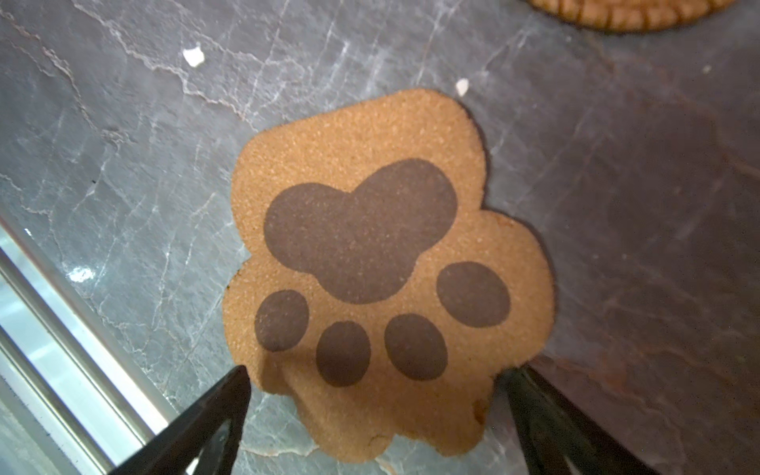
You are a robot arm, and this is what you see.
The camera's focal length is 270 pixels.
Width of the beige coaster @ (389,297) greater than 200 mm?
no
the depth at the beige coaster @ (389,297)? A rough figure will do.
95 mm
